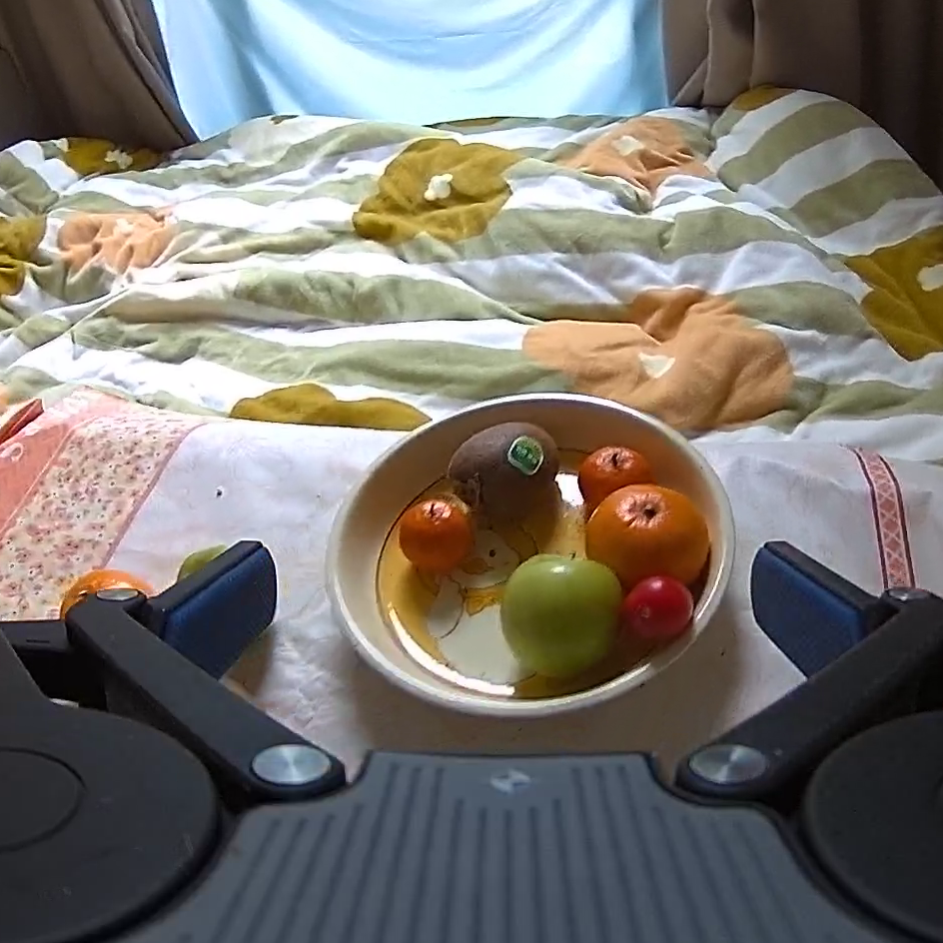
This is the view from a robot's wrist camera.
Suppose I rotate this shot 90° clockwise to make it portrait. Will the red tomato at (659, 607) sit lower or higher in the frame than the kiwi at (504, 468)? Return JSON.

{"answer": "lower"}

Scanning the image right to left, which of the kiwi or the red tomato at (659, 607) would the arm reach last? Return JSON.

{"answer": "the kiwi"}

